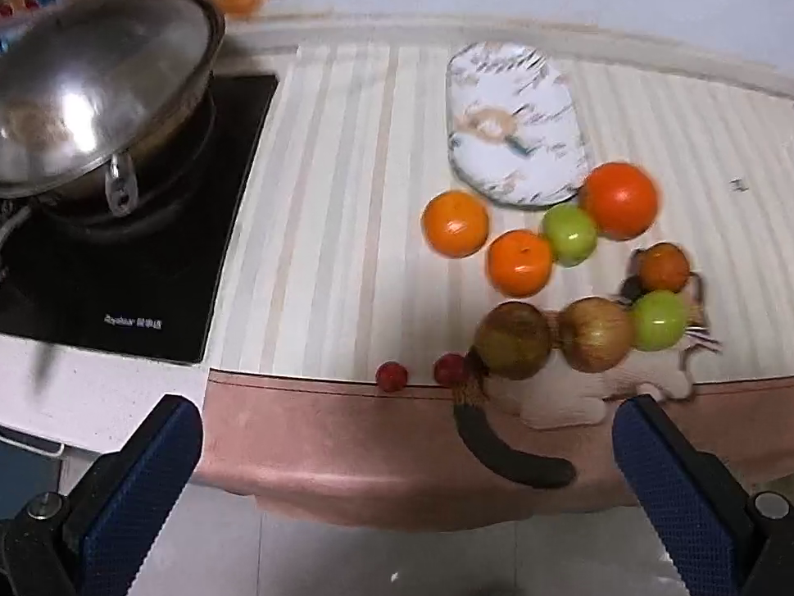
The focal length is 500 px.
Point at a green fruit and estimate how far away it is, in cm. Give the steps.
Location: (567, 229)
Endpoints: (556, 206), (584, 259)
Size in the image = sqrt((584 - 556)**2 + (259 - 206)**2) = 60 px
Real size ~ 5.8 cm
Depth = focal length * real size / size in the image = 500 * 5.8 / 60 = 48.3 cm
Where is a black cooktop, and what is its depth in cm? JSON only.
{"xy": [121, 296], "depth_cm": 45.6}
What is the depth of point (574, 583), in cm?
93.5
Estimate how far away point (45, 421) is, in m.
0.390
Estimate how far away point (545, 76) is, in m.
0.614
